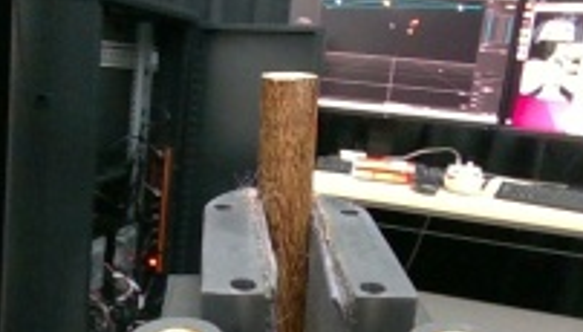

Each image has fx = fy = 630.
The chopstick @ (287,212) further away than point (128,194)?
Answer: No
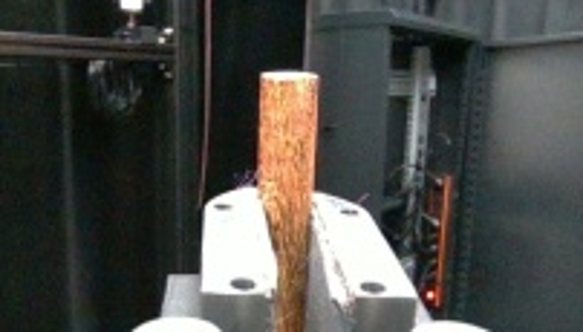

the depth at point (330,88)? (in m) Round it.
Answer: 1.6
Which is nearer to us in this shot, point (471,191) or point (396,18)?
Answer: point (396,18)
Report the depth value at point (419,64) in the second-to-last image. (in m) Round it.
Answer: 1.8
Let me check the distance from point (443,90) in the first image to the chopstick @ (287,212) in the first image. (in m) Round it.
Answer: 1.7
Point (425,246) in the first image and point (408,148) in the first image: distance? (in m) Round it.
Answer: 0.3
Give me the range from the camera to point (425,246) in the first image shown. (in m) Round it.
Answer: 2.0
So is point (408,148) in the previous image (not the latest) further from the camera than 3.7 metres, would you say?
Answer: No
